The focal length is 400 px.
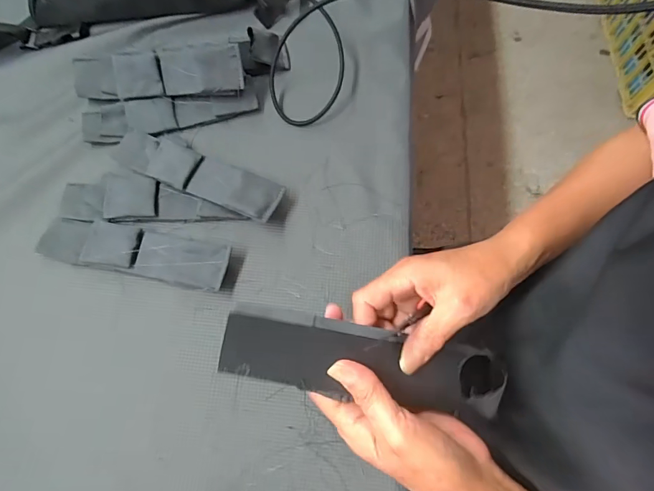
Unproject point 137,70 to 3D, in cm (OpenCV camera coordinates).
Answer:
(-21.7, -20.0, 45.8)

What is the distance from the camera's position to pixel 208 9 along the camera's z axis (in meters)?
0.534

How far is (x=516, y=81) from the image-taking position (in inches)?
61.49

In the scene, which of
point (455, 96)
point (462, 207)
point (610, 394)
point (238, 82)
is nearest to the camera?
point (610, 394)

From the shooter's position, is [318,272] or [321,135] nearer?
[318,272]

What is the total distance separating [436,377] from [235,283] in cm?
21.8

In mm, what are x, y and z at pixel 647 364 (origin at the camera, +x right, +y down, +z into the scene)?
(145, 54, 181)

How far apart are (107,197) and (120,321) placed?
16.0cm

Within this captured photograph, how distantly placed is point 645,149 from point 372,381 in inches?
10.98

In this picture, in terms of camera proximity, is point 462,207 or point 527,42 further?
point 527,42

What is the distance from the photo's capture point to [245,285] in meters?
0.403

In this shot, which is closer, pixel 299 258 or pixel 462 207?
pixel 299 258

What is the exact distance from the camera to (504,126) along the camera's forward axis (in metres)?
1.508

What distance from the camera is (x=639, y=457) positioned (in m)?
0.187

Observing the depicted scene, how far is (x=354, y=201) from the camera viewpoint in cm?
43.7

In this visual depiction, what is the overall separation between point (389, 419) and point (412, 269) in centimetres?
9.4

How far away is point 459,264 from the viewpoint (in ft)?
0.862

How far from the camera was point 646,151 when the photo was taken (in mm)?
309

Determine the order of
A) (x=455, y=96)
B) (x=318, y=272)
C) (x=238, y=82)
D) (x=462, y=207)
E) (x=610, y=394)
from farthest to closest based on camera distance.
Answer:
(x=455, y=96), (x=462, y=207), (x=238, y=82), (x=318, y=272), (x=610, y=394)

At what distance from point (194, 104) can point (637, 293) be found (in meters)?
0.463

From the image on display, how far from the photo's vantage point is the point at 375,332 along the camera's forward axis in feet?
0.843

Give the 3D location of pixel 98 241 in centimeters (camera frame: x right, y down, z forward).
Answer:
(-23.0, -0.4, 40.4)

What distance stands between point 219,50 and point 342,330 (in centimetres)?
35.7
